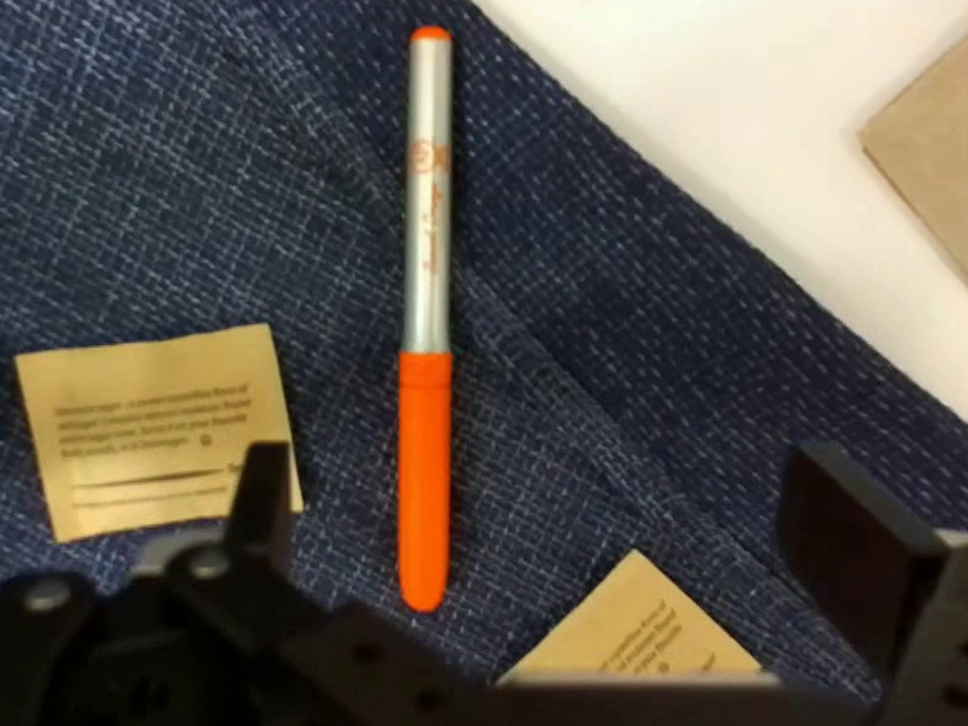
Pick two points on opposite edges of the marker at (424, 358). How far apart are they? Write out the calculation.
Actual span ~ 14.3 cm
Opposite edges: (422, 610), (428, 26)
Span in pixels = sqrt((428 - 422)**2 + (610 - 26)**2) = 584 px
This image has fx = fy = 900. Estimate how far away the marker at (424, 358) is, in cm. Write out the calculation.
Distance from the camera = focal length * actual span / span in pixels = 900 * 14.3 / 584 = 22.0 cm
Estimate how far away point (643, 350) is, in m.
0.23
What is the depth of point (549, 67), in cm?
22.1
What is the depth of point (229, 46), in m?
0.22
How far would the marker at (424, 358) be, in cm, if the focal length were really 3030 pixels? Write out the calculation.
Distance from the camera = focal length * actual span / span in pixels = 3030 * 14.3 / 584 = 74.2 cm
